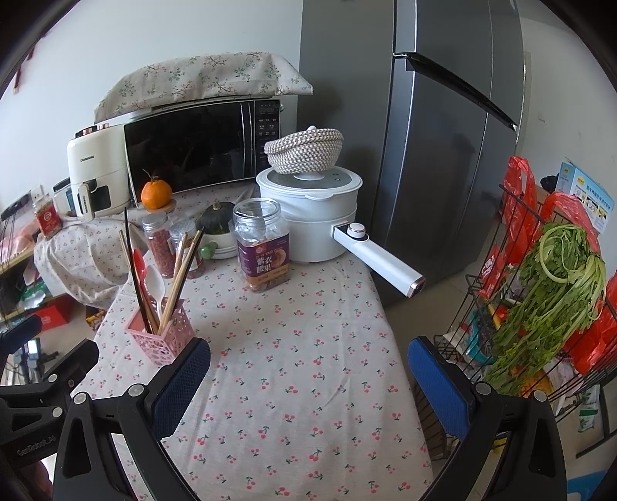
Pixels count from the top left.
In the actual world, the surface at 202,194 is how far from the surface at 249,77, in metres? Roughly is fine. Just about 0.37 metres.
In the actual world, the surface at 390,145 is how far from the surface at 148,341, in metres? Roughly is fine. Just about 0.61 metres.
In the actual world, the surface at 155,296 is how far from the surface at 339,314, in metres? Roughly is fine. Just about 0.32 metres.
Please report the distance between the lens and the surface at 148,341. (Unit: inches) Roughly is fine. The depth is 10 inches.
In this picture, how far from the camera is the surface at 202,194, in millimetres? About 641 millimetres from the camera.
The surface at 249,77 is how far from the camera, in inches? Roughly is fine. Somewhere near 17 inches.
